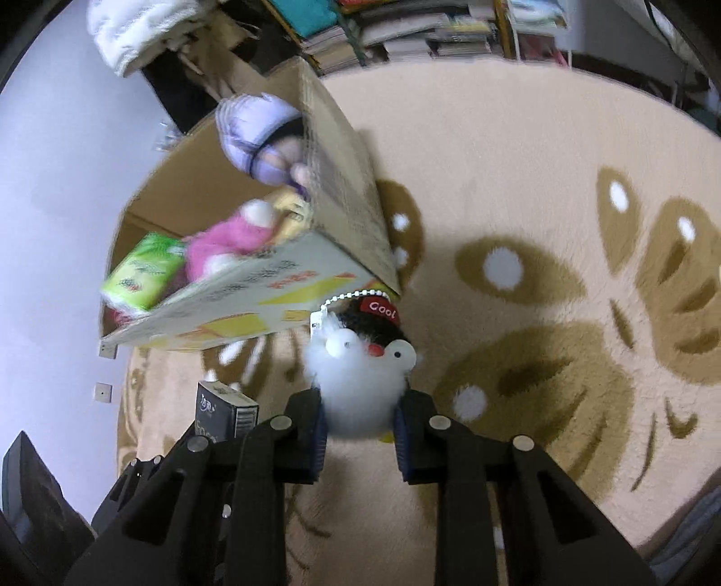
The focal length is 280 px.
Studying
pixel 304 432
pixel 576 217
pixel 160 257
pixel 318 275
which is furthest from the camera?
pixel 160 257

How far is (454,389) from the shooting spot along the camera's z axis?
0.156m

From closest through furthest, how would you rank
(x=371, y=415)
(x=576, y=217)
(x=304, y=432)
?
(x=304, y=432)
(x=371, y=415)
(x=576, y=217)

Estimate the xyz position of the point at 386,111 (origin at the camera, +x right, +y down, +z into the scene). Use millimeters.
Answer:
(29, -200, 247)

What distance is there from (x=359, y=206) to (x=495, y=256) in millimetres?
94

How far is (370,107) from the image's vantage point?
0.260 metres

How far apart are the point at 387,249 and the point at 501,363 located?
4.12 inches

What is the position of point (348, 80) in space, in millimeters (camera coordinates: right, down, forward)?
(-16, -311, 308)

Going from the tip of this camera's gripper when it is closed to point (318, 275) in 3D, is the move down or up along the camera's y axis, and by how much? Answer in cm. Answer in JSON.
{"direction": "up", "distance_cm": 4.7}

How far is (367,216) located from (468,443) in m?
0.127

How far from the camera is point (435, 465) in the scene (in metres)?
0.066

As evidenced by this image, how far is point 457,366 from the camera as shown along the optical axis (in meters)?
0.159

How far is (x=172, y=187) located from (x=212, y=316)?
16.1 centimetres

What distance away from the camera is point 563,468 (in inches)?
4.41

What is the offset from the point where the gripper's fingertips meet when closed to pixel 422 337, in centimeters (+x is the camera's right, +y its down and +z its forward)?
(3.9, -1.2, 4.3)

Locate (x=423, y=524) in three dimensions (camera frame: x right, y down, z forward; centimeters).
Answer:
(4.3, 15.1, 13.7)

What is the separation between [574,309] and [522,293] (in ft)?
0.125

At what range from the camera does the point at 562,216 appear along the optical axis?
0.151m

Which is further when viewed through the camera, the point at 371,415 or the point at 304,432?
the point at 371,415

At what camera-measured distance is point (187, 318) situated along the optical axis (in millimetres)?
144

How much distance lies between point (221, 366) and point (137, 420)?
269 millimetres

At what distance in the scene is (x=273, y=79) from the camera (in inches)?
5.41

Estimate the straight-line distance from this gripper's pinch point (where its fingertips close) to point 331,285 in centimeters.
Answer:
4.7

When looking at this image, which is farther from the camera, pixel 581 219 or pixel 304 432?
pixel 581 219

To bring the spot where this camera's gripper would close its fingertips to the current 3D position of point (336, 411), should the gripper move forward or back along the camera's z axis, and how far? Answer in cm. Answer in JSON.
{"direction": "back", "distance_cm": 2.9}

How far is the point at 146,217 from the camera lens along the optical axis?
0.756 ft

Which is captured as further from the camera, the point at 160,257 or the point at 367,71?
the point at 367,71
